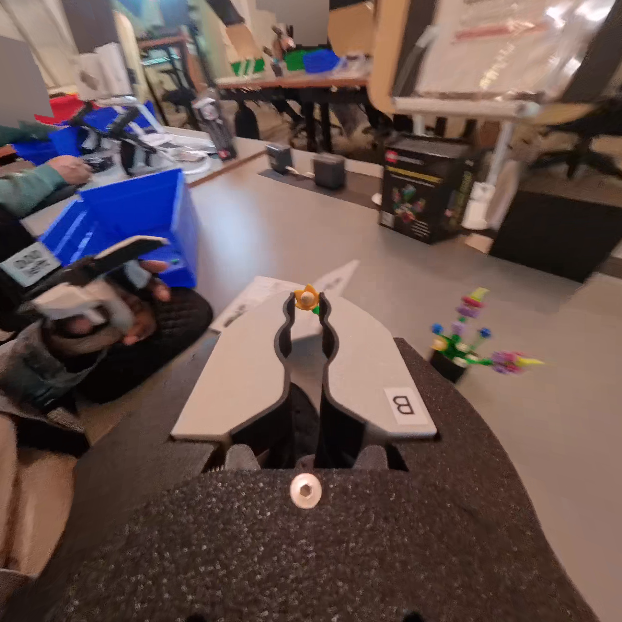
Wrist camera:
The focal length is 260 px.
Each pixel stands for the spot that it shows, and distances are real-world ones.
[INFO] distance between point (486, 607) and point (53, 532): 14 inches.
[INFO] distance camera to point (398, 395): 3 inches.
[INFO] point (94, 62) z-depth: 37 inches.
[INFO] farthest of point (519, 158) and point (53, 532): Point (519, 158).
